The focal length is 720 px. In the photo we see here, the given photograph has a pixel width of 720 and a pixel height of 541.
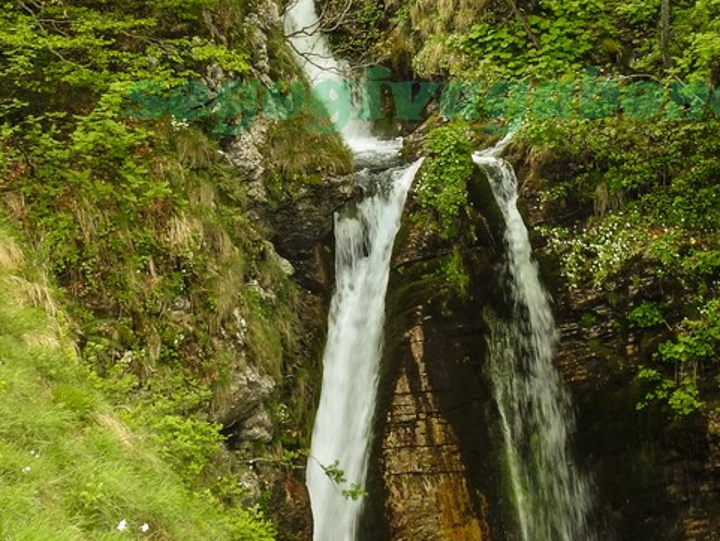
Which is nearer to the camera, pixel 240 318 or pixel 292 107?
pixel 240 318

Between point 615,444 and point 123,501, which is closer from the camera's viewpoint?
point 123,501

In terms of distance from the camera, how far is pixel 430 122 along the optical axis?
44.4 ft

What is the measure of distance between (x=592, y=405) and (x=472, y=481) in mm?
2046

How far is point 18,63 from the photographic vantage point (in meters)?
8.61

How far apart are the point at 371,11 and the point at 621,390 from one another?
9220 mm

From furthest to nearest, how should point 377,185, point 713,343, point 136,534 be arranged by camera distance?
point 377,185 > point 713,343 > point 136,534

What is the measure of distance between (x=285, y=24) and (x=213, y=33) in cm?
401

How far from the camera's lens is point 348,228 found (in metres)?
12.2

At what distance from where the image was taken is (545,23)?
11445mm

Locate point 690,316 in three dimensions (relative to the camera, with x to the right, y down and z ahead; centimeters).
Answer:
(474, 68, 985)

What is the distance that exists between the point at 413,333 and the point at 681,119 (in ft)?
17.0

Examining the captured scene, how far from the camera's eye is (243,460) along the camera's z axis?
33.2ft

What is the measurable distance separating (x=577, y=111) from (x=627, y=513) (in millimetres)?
5882

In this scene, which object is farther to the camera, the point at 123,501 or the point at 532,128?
the point at 532,128

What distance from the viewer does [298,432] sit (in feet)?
36.7

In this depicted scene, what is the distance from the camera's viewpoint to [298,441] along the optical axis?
36.4ft

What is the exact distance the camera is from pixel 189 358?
9.85 meters

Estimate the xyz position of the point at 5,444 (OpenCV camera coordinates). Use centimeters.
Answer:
(-230, 111, 562)

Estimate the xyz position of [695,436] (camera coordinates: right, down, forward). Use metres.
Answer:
(4.64, 2.29, 9.69)

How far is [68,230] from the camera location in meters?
9.29

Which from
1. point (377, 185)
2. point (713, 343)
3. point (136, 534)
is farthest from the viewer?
point (377, 185)

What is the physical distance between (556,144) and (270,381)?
5.46 metres
